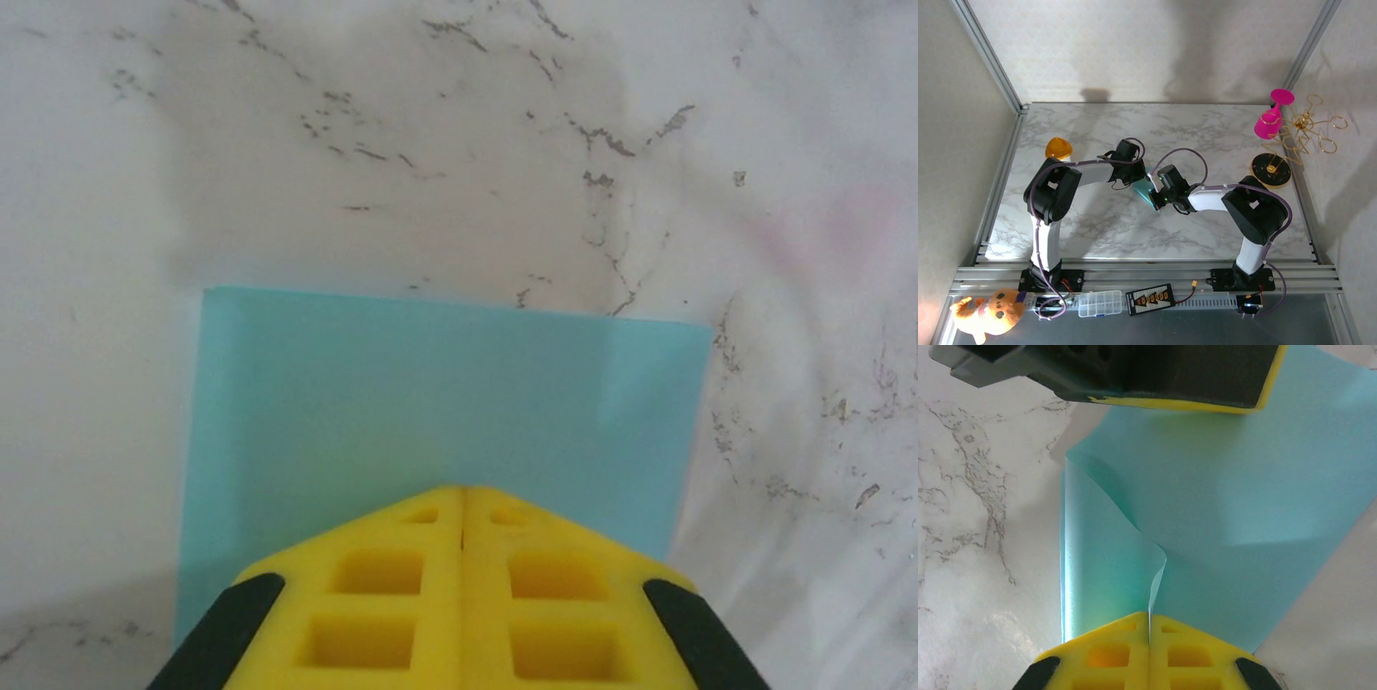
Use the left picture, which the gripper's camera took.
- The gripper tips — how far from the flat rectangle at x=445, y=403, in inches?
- Approx. 0.9 in.
